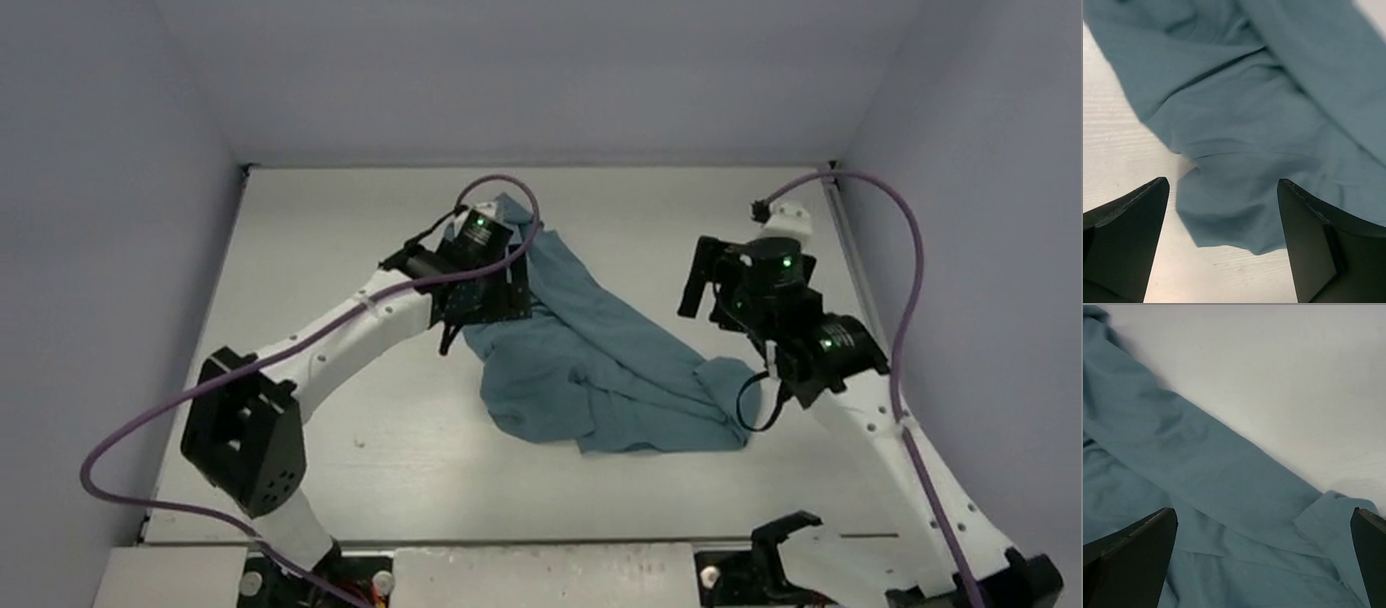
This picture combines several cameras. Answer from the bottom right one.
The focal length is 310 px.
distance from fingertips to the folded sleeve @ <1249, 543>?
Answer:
22.9 cm.
